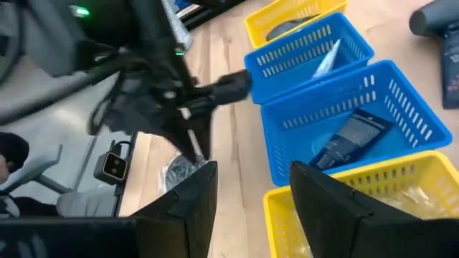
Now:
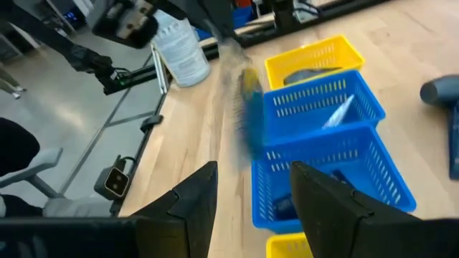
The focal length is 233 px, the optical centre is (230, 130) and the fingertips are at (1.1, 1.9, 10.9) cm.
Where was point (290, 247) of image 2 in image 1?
[287, 199]
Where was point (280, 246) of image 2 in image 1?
[277, 199]
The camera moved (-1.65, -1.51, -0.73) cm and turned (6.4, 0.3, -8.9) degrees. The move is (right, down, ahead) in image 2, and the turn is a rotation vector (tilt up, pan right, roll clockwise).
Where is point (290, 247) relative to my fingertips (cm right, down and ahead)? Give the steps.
Match in image 1: (287, 199)
Lens distortion: small
With the camera's turn undone = (287, 199) rotated by (-6.4, -0.3, 8.9) degrees = (274, 237)
Parallax in x = 274 - 290 = -16 px
Pixels from centre = 274 - 230 = 44 px
Depth = (focal length · move right - pixels from centre · move ahead) / parallax = (233 · (-1.65) - 44 · (-0.73)) / (-16) = (-384.45 - (-32.12)) / (-16) = -352.33 / (-16) = 22.0 cm
Right of the camera ≈ 5.7 cm
Down from the camera ≈ 11.2 cm
From the fingertips = (right, down, depth) - fingertips = (5.7, 11.2, 22.0) - (1.1, 1.9, 10.9) = (4.6, 9.3, 11.1) cm
Would the fingertips close on that exact spot? no
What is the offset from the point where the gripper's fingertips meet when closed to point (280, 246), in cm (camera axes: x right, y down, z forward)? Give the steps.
Match in image 1: (277, 199)
Lens distortion: small
With the camera's turn undone = (277, 199) rotated by (-6.4, -0.3, 8.9) degrees = (264, 235)
Parallax in x = 264 - 280 = -16 px
Pixels from centre = 264 - 230 = 34 px
Depth = (focal length · move right - pixels from centre · move ahead) / parallax = (233 · (-1.65) - 34 · (-0.73)) / (-16) = (-384.45 - (-24.82)) / (-16) = -359.63 / (-16) = 22.5 cm
Right of the camera ≈ 4.9 cm
Down from the camera ≈ 11.5 cm
From the fingertips = (right, down, depth) - fingertips = (4.9, 11.5, 22.5) - (1.1, 1.9, 10.9) = (3.8, 9.6, 11.6) cm
Would the fingertips close on that exact spot? no
